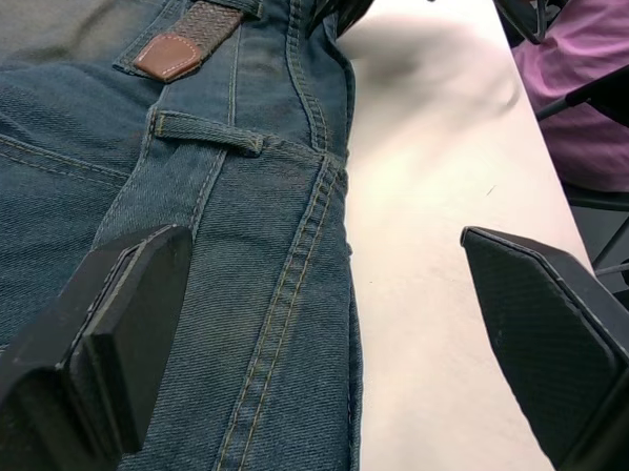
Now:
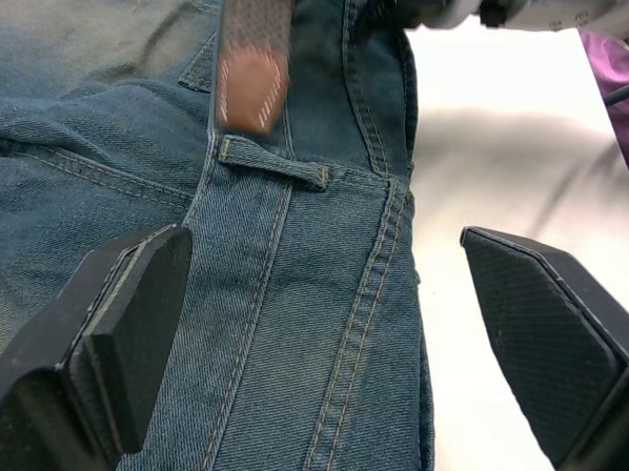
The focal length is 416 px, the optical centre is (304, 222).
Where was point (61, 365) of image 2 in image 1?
on the gripper
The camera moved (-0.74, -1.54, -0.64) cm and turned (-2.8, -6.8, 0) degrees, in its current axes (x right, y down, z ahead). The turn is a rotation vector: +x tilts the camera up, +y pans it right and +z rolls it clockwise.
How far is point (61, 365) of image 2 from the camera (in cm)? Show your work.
In image 1: it moves with the camera, so can't triangulate
Depth by eye ≈ 5.5 cm
